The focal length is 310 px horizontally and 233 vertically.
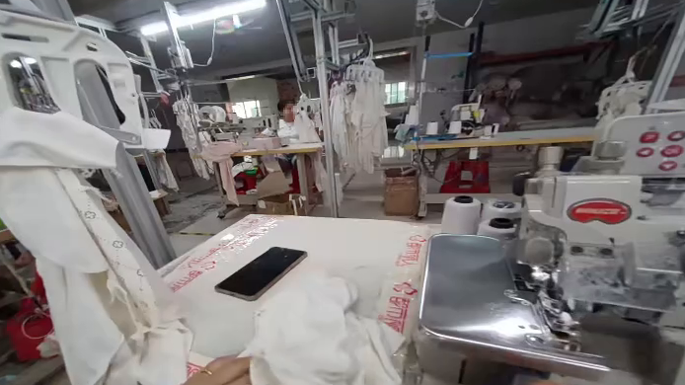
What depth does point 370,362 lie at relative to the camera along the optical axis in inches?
11.26

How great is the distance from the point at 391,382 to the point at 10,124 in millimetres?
435

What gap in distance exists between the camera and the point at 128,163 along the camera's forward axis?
0.609 m

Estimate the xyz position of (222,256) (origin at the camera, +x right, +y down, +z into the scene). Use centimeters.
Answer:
(-23.4, 16.6, 55.8)

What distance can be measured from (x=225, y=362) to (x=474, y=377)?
0.752 feet

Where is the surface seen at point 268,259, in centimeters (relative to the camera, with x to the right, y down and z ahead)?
(-13.3, 15.9, 52.4)

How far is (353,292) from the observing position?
39.2 centimetres

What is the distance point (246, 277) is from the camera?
46.7 cm

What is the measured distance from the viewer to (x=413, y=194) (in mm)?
2557

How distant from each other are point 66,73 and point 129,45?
3.462m

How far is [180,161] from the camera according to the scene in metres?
5.068

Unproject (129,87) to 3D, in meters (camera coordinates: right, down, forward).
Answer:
(-0.201, -0.132, 0.273)

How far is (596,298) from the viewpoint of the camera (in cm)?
20.3

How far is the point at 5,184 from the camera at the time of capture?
220 millimetres

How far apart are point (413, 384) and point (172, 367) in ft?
0.827

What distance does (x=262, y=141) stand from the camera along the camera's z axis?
2.397 metres
